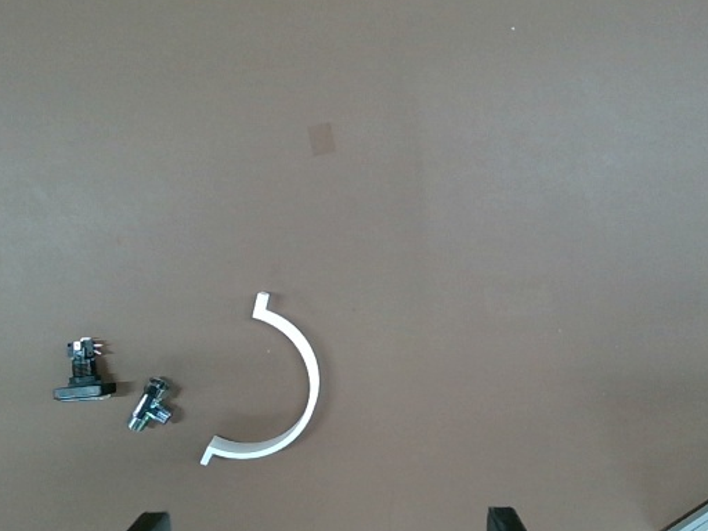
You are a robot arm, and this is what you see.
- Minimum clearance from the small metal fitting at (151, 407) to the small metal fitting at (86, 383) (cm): 2.8
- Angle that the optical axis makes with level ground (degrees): 87
